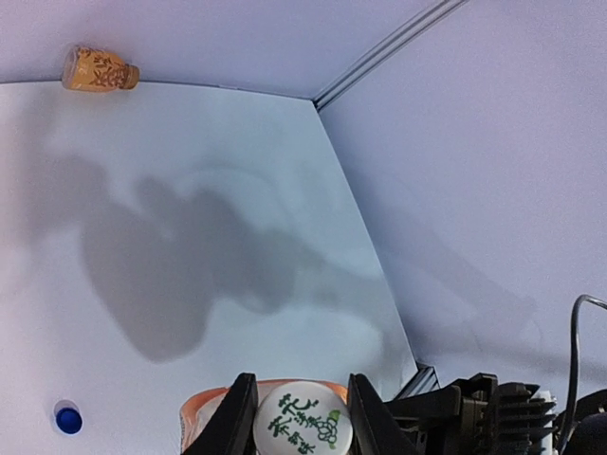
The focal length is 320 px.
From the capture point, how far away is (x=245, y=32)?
47.6 centimetres

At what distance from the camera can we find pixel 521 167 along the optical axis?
20.05 inches

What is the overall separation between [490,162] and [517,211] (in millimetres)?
110

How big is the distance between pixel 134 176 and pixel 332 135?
20.93 inches

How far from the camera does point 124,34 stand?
1.205 ft

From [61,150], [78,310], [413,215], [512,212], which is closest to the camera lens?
[78,310]

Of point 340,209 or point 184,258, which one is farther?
point 340,209

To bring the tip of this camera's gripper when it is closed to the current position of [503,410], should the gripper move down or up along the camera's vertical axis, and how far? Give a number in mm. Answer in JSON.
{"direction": "down", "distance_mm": 18}

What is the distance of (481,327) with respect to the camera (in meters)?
0.600

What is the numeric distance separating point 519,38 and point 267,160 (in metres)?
0.557

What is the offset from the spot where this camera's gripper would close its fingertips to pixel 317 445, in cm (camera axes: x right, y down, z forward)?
(0.4, 0.9, -1.8)

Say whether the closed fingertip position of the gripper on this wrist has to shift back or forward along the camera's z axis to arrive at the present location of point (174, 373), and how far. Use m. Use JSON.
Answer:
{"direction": "forward", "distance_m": 0.258}

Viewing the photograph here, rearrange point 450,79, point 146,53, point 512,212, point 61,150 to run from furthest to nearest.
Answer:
point 450,79 → point 512,212 → point 146,53 → point 61,150

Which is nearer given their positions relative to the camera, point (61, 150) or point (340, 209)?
point (61, 150)

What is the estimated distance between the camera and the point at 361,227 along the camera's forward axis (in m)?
0.708

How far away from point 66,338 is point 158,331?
4.63 inches

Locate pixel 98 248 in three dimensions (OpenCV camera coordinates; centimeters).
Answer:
(-25.1, 3.3, 34.5)

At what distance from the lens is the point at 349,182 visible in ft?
2.593

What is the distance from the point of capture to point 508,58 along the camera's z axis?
1.579 feet

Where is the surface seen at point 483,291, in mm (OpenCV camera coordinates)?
(380, 145, 591)

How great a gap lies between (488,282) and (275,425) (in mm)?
643

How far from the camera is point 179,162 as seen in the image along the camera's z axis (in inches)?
18.38

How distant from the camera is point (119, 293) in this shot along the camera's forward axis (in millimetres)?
344

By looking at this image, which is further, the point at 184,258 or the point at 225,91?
the point at 225,91

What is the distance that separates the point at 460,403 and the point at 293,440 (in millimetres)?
136

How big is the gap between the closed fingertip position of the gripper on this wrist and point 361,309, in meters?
0.547

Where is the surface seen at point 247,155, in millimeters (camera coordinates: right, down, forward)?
(-96, -118, 561)
